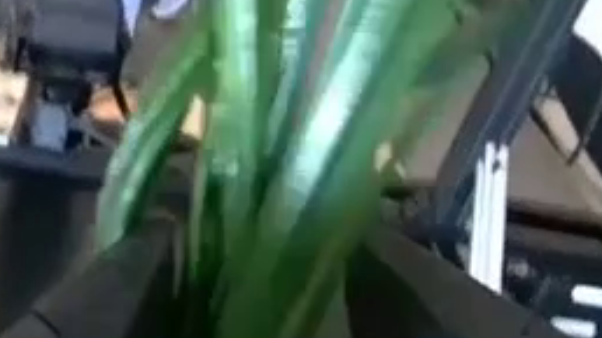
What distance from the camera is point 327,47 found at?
8.7 centimetres

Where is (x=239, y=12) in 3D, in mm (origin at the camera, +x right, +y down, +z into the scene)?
(-7, -18, 88)

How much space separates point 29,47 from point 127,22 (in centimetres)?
7.8

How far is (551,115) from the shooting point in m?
3.542

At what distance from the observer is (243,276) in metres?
0.094

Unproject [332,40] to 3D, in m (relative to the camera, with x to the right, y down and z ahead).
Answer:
(0.003, -0.015, 0.087)

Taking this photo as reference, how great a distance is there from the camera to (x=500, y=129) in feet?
2.191

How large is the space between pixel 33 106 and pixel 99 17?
0.110 metres

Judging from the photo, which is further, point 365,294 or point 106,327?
point 365,294

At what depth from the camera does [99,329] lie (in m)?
0.069

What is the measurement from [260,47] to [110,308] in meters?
0.035

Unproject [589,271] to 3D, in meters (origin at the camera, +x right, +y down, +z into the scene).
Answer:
(0.271, 0.097, 0.769)

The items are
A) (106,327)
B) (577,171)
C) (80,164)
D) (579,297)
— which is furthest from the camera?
(577,171)

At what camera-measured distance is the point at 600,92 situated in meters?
3.002

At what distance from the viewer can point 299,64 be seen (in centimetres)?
8.8

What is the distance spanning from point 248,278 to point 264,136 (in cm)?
1.8

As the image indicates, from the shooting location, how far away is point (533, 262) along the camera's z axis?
0.758 meters

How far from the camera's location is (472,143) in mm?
677

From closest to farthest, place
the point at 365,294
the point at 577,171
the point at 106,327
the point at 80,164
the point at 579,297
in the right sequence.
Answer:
1. the point at 106,327
2. the point at 365,294
3. the point at 80,164
4. the point at 579,297
5. the point at 577,171

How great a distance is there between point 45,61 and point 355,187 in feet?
1.711

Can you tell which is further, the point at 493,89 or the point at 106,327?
the point at 493,89

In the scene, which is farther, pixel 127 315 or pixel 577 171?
pixel 577 171

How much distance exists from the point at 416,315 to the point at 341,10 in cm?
3.4
